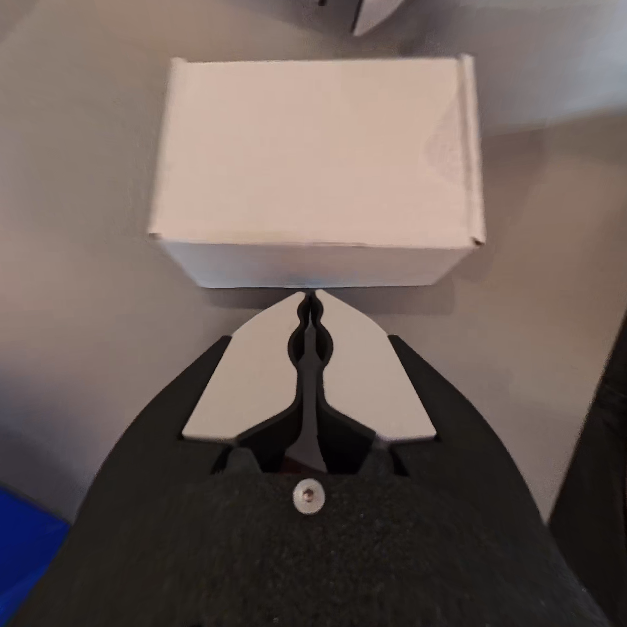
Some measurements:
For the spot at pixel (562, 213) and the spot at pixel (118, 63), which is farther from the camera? the spot at pixel (118, 63)
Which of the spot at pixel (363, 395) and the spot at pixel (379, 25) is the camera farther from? the spot at pixel (379, 25)
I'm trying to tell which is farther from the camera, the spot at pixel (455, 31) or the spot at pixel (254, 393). the spot at pixel (455, 31)
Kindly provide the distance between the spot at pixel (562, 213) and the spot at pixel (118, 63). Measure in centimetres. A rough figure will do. 35 cm
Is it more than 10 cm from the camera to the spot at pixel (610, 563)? yes
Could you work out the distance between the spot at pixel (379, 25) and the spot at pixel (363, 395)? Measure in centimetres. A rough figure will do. 29 cm
